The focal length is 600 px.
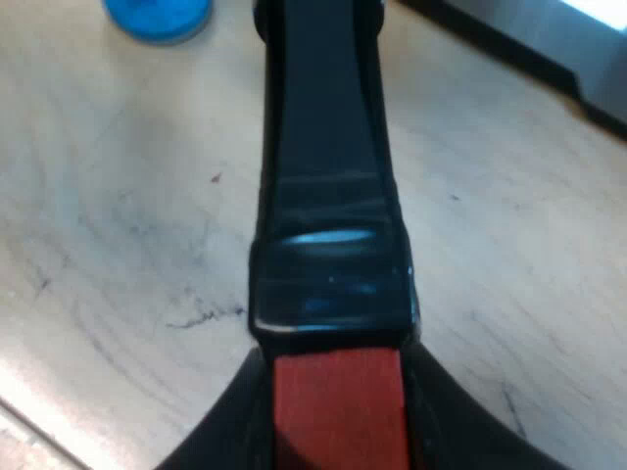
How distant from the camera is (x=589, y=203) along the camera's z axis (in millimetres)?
264

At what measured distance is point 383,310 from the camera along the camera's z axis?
0.088 m

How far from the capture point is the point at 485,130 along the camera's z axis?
27.3cm

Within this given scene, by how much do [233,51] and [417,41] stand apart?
87 millimetres

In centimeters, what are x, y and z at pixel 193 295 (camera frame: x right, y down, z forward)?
(-5.3, 2.1, 24.6)

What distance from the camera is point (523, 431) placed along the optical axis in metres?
0.234

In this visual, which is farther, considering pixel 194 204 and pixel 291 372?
pixel 194 204

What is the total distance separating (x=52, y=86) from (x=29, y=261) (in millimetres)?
82

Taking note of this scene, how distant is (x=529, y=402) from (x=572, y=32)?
0.148 m

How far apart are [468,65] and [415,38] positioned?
1.11 inches

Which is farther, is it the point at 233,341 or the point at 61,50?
the point at 61,50

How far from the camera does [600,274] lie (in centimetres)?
25.5

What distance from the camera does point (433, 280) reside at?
0.824 ft

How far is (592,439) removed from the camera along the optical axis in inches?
9.22

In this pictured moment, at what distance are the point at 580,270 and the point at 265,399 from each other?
20.3 cm

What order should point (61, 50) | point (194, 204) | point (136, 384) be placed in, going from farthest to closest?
point (61, 50), point (194, 204), point (136, 384)

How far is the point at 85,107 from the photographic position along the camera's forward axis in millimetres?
270

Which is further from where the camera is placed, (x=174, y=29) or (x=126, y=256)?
(x=174, y=29)

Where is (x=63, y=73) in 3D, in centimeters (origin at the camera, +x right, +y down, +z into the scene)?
(-11.8, -7.8, 27.5)

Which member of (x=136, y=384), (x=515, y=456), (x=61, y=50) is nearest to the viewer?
(x=515, y=456)

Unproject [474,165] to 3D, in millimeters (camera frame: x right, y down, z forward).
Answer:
(68, -35, 268)

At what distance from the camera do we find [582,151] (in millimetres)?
272

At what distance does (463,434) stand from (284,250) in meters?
0.036
